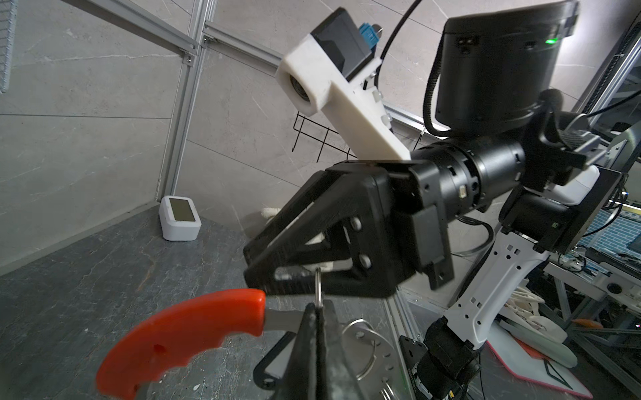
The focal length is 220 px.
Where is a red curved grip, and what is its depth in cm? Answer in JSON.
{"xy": [190, 328], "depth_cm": 9.3}
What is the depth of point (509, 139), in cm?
15.3
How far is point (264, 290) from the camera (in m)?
0.115
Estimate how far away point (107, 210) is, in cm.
53.1
